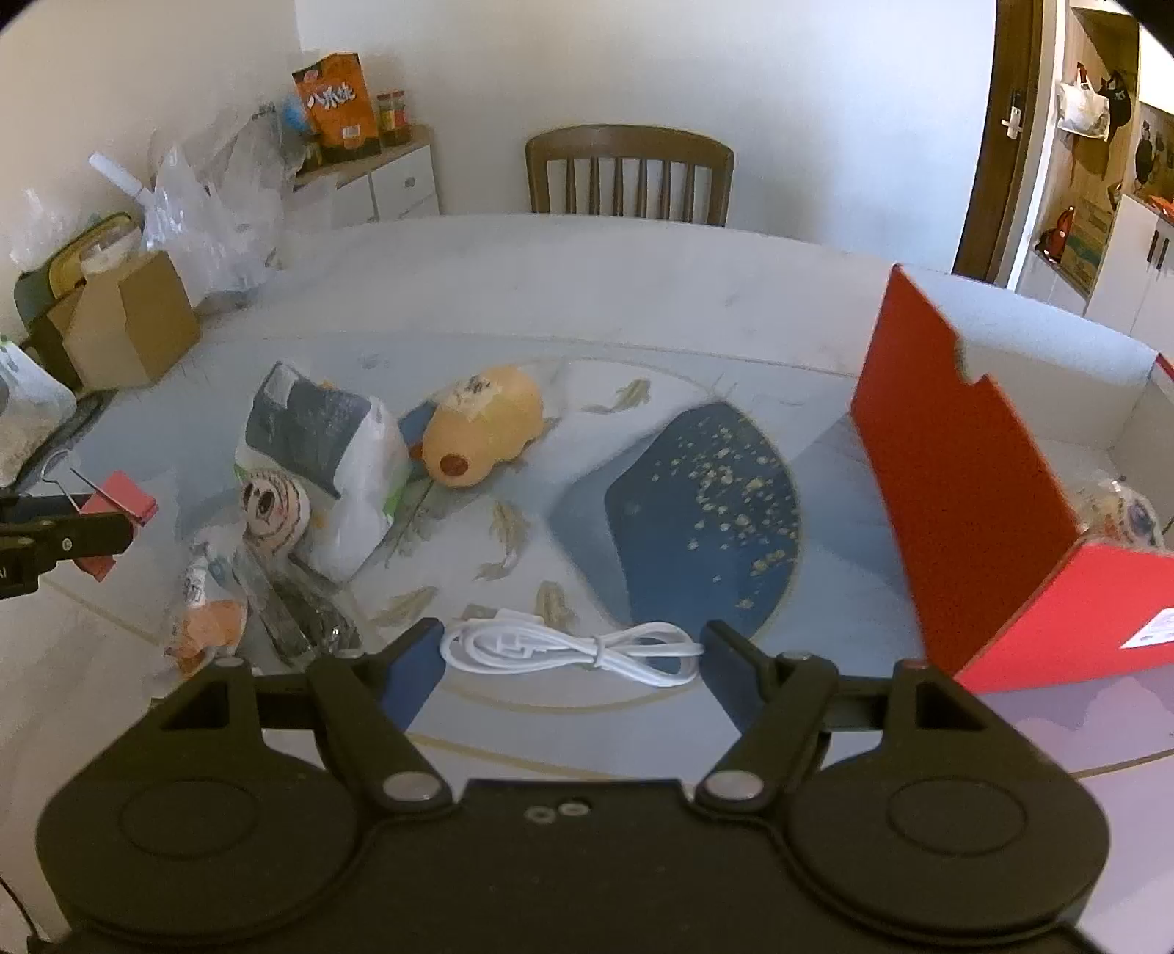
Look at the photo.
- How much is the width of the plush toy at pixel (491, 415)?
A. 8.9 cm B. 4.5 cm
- B.
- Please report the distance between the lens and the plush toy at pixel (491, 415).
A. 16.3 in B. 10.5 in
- B.
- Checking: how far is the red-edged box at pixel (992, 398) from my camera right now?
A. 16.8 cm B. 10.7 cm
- A.
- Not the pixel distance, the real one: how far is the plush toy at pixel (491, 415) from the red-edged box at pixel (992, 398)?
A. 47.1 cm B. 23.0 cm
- B.
